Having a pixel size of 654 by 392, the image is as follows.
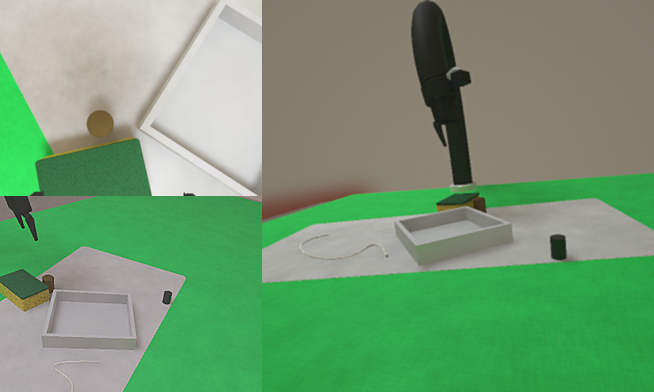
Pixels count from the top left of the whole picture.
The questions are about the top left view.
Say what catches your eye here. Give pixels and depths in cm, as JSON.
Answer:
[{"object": "sponge", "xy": [95, 171], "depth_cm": 22.0}, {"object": "tray", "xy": [229, 103], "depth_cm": 27.7}, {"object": "cylinder", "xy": [100, 123], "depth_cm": 22.6}]

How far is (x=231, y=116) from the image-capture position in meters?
0.28

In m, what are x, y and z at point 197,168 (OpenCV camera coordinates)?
(0.073, 0.078, 0.267)

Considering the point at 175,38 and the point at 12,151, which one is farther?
the point at 175,38

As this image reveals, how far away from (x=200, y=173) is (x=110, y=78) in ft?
0.48

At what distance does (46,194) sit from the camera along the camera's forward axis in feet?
0.70

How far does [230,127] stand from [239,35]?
109 millimetres

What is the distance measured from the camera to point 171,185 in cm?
26.2

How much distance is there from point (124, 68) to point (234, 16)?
0.14 meters

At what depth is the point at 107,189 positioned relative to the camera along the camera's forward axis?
21.9 cm

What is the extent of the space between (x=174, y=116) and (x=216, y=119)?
4.7 centimetres

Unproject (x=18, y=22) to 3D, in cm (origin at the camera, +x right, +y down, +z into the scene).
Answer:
(-13.1, -8.8, 26.8)

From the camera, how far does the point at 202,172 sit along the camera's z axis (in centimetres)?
26.7

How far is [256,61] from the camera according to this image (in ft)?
0.94

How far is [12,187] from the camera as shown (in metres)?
0.24

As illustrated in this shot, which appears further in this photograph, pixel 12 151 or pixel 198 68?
pixel 198 68

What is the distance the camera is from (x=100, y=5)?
281 millimetres
